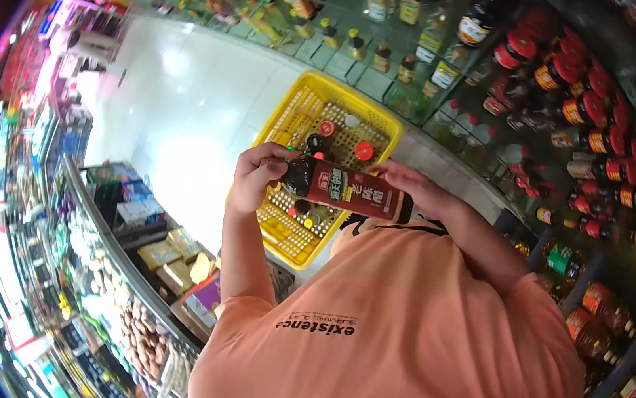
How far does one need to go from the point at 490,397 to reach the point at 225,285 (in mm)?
427

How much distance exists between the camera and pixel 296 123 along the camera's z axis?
915 mm

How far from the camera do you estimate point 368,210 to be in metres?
0.357

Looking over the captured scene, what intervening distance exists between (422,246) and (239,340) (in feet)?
1.039

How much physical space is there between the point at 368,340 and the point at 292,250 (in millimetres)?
645

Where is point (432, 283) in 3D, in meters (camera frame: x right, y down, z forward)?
(0.151, 0.111, 0.283)

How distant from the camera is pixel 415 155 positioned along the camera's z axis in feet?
4.681

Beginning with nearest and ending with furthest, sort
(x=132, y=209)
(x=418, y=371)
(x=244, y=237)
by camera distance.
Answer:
(x=418, y=371) < (x=244, y=237) < (x=132, y=209)

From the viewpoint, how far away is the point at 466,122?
804 mm

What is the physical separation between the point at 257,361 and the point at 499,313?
0.886 feet

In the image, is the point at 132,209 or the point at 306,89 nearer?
the point at 306,89

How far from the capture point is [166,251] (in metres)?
1.643

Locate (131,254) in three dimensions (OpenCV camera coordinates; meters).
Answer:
(-1.451, 0.393, 1.428)

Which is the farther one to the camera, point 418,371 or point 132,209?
point 132,209

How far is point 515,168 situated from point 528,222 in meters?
0.454

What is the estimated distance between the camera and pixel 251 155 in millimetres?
338

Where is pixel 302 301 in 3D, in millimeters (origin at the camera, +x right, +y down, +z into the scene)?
(-22, 127, 285)

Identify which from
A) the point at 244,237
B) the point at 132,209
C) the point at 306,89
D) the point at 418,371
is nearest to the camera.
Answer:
the point at 418,371

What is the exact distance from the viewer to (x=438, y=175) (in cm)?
157.1

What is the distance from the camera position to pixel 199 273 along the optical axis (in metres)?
1.511

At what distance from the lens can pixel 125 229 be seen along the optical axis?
5.062 ft

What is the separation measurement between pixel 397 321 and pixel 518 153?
0.970 meters
